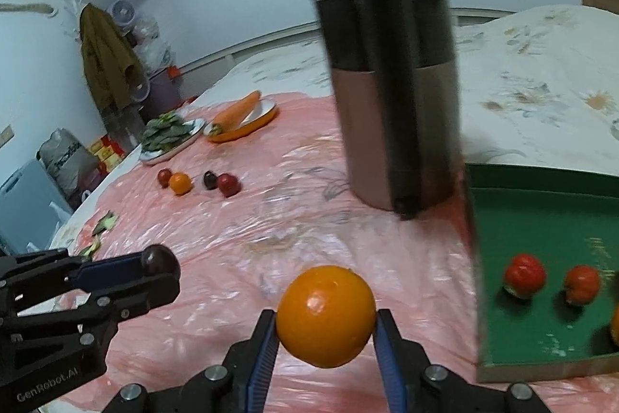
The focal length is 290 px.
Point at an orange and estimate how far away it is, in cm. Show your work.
Location: (327, 311)
Opposite edges: (304, 360), (349, 270)
Size in pixels = sqrt((349 - 304)^2 + (360 - 270)^2) = 101 px
Actual size ≈ 3.8 cm
Depth = focal length * actual size / size in pixels = 290 * 3.8 / 101 = 10.9 cm
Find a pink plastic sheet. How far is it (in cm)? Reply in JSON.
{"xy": [295, 216], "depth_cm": 32.4}
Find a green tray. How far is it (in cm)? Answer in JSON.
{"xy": [566, 218], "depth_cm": 23.3}
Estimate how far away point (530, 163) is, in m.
0.296
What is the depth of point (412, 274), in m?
0.234
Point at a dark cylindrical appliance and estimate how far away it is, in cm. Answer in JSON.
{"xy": [387, 37], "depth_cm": 14.6}
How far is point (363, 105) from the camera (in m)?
0.248
